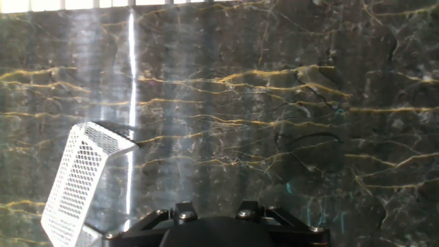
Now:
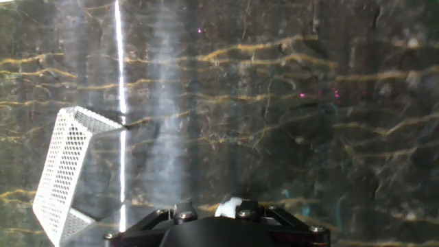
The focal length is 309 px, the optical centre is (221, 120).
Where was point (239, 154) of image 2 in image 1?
[249, 178]
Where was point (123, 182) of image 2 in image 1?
[131, 199]
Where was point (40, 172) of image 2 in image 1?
[50, 185]
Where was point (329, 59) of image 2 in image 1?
[344, 89]
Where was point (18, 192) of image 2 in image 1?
[25, 203]
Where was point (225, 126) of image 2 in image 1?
[237, 149]
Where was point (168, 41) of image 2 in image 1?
[184, 62]
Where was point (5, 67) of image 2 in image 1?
[16, 78]
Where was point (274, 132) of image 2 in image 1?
[285, 158]
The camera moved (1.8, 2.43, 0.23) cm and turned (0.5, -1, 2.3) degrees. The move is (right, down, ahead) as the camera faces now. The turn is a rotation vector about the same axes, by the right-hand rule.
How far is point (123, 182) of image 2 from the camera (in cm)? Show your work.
Same point in image 1: (131, 199)
Lens distortion: small
Without the rotation = (131, 199) rotated by (-0.5, 1, -2.3) degrees = (140, 205)
Parallax in y = 205 − 182 = 23 px
Pixels from centre = 205 − 120 = 85 px
Depth = (focal length × move down − pixels from centre × move ahead) ÷ parallax = (309 × 2.43 − 85 × 0.23) ÷ 23 = (750.87 − 19.55) ÷ 23 = 731.32 ÷ 23 = 31.8 cm
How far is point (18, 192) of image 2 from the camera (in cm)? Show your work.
Same point in image 1: (25, 203)
Lens distortion: small
Without the rotation = (25, 203) rotated by (-0.5, 1, -2.3) degrees = (36, 213)
Parallax in y = 213 − 192 = 21 px
Pixels from centre = 213 − 120 = 93 px
Depth = (focal length × move down − pixels from centre × move ahead) ÷ parallax = (309 × 2.43 − 93 × 0.23) ÷ 21 = (750.87 − 21.39) ÷ 21 = 729.48 ÷ 21 = 34.7 cm
